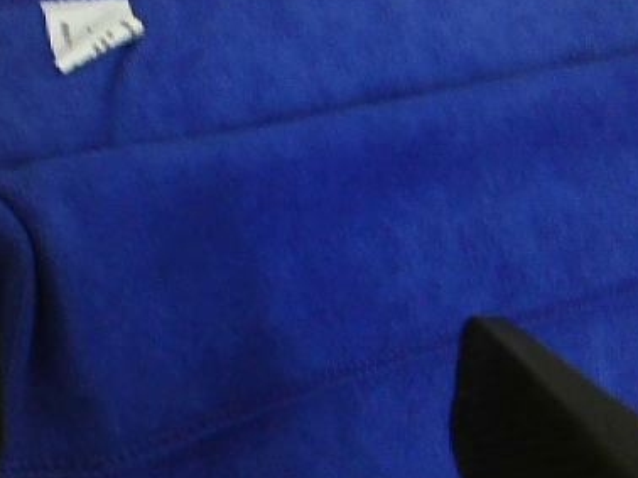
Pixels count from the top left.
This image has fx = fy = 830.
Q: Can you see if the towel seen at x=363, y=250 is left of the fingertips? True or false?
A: False
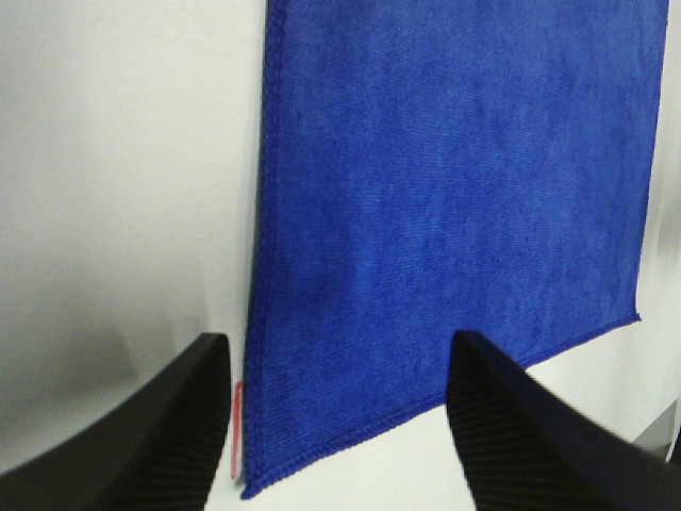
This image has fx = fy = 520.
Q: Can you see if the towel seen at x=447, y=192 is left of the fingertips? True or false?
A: False
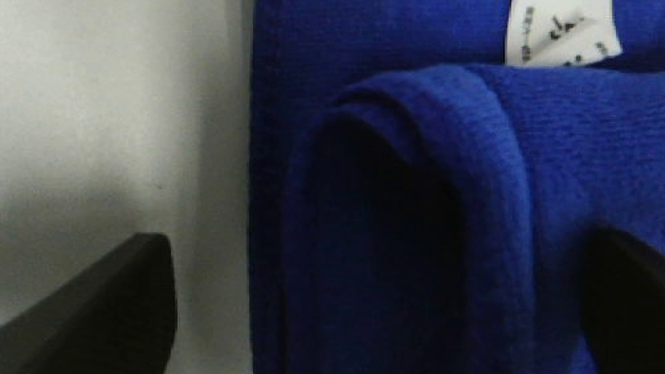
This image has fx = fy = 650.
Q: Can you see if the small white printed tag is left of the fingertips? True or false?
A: False
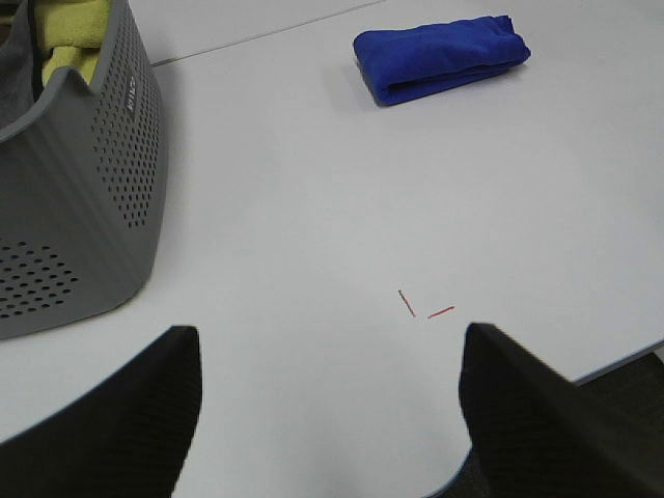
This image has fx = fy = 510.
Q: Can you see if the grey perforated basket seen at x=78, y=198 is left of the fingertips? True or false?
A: True
